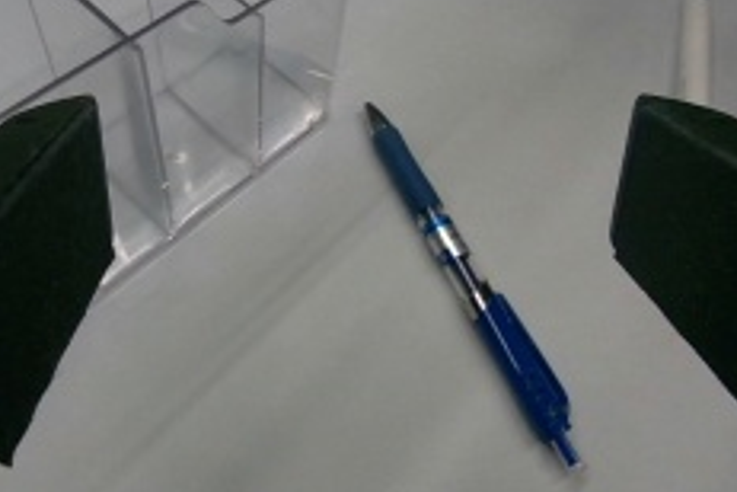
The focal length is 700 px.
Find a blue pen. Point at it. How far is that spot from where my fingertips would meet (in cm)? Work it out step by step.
Where the fingertips would meet: pixel (377, 179), depth ~ 11.2 cm
Blue pen: pixel (537, 391), depth ~ 21.8 cm
Forward = object depth - fingertip depth = 21.8 - 11.2 = 10.6 cm
Right of the fingertips ~ 6.0 cm
Down from the fingertips ~ 6.9 cm
Total distance = sqrt(forward**2 + right**2 + down**2) = sqrt(10.6**2 + 6.0**2 + 6.9**2) = 14.0 cm
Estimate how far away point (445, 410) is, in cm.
22.2
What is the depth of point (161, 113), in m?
0.193
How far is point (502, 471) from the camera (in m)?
0.213
